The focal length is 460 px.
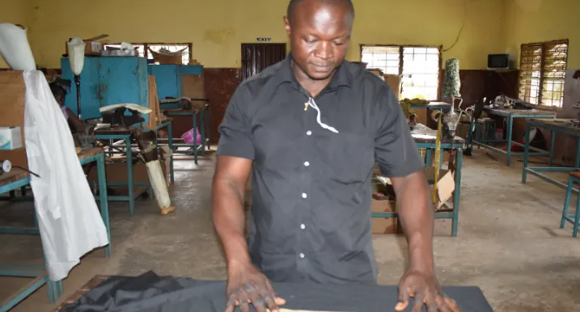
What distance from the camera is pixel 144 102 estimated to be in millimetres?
5253

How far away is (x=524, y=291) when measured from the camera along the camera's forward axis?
3.12 meters

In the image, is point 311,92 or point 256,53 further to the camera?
point 256,53

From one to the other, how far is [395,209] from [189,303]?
3273 mm

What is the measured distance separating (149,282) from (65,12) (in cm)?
981

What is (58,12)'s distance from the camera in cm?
956

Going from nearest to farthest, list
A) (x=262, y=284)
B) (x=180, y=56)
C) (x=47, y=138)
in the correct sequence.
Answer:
(x=262, y=284), (x=47, y=138), (x=180, y=56)

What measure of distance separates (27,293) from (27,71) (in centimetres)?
126

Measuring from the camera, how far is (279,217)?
1308 mm

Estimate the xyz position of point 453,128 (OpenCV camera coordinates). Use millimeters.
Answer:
(1415, -235, 3995)

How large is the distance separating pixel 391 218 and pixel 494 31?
737 cm

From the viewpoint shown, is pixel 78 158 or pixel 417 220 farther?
pixel 78 158

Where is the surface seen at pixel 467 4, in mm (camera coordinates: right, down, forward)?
(3781, -3236, 9855)

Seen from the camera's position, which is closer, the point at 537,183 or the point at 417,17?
the point at 537,183

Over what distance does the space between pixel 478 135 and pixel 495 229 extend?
17.4ft

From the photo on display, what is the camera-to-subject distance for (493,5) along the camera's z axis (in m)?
9.84

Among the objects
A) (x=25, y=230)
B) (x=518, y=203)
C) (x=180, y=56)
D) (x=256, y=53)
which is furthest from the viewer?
(x=256, y=53)

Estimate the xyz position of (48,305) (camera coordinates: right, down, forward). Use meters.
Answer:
(-1.53, 0.94, 2.96)

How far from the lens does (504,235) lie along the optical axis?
424cm

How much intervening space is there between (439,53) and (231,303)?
972cm

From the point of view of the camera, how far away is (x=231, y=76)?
974 centimetres

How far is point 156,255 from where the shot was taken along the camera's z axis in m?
3.80

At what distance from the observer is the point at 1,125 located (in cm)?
277
